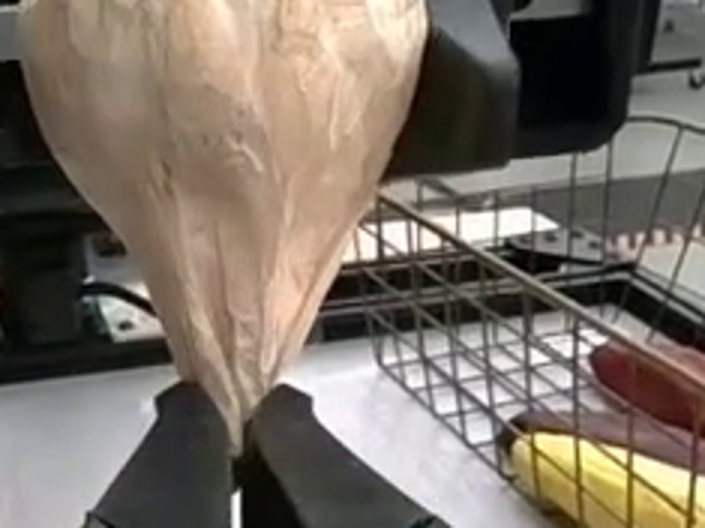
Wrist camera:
depth reading for the spot at [220, 292]:
10.4 cm.
depth reading for the spot at [607, 283]:
66.3 cm.
the spot at [697, 64] distance from the spot at [538, 64]:
488.9 cm.
the spot at [538, 457]-to-spot at [697, 64] depth gap:
434.6 cm.
nearest pick (the spot at [250, 202], the spot at [538, 64]):
The spot at [250, 202].
the spot at [676, 421]–the spot at [538, 457] distance:
8.7 cm.
